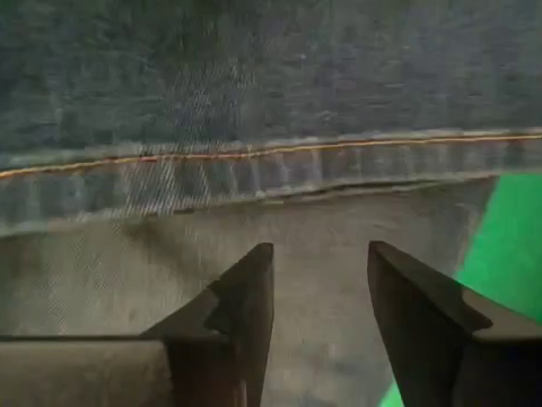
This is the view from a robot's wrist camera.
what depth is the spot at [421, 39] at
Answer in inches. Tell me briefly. Roughly 4.5 in from the viewpoint.
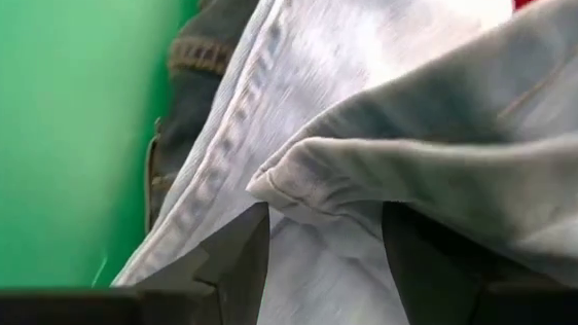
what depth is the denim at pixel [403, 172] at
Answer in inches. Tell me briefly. Roughly 3.0 in from the viewpoint.
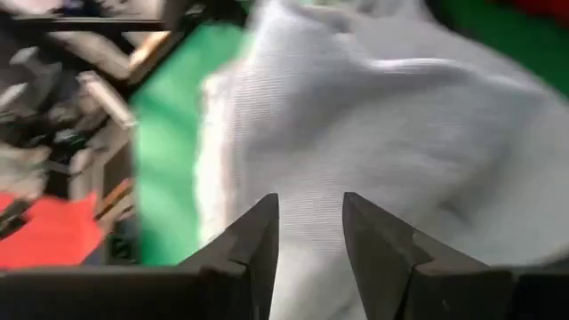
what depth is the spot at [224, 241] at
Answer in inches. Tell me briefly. Roughly 2.6 in from the viewpoint.
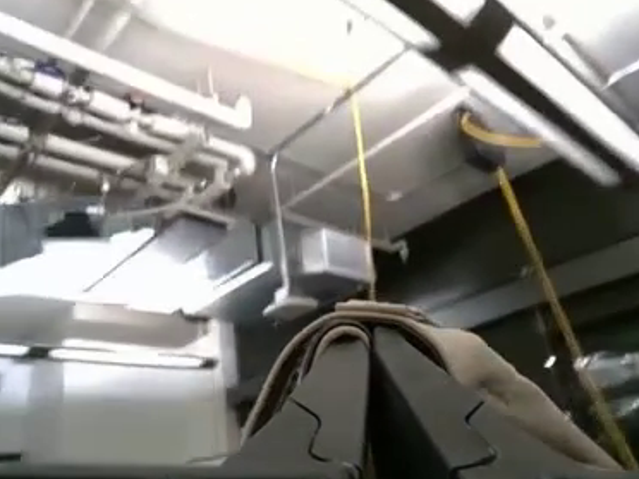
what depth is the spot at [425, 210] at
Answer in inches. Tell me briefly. Roughly 160.9 in from the viewpoint.
